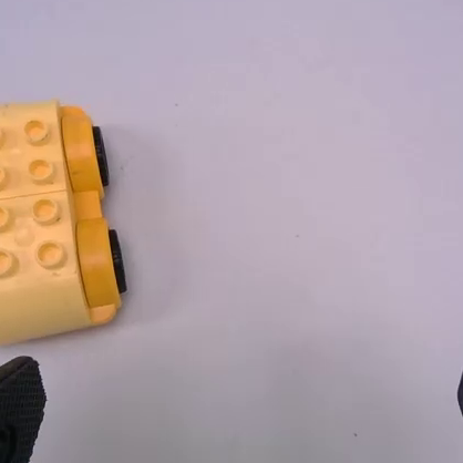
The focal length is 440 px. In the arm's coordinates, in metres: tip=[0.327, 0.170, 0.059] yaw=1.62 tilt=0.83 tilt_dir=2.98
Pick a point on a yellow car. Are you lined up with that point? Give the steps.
Yellow car: pixel (24, 298)
Where the gripper would land if it went straight down: (200, 380)
Error right in the picture: about -0.065 m
Error up in the picture: about 0.026 m
Picture right, in the arm's axes = (cos(yaw), sin(yaw)) = (cos(1.62), sin(1.62)) = (-0.049, 0.999)
Picture up, in the arm's axes = (-sin(yaw), cos(yaw)) = (-0.999, -0.049)
Move = error right * picture right + error up * picture up = -0.065 * (-0.049, 0.999) + 0.026 * (-0.999, -0.049) = (-0.023, -0.066) m
Goal = tip + move = (0.327, 0.170) + (-0.023, -0.066) = (0.304, 0.104) m
Length of the move = sqrt((-0.023)^2 + (-0.066)^2) = 0.070 m
Lined up (within 0.02 m)? 0.070 >= 0.02, so no
